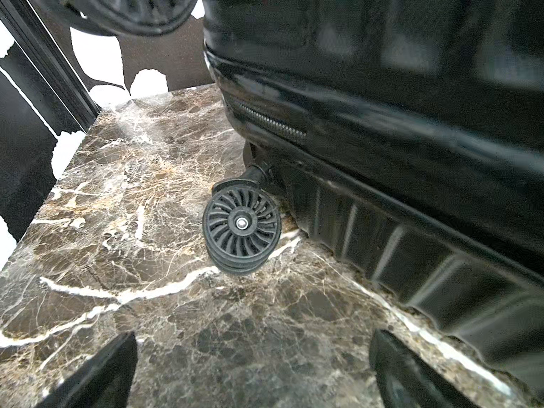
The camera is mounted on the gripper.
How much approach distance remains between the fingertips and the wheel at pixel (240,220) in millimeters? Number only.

77

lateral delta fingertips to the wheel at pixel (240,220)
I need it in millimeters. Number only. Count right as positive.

-7

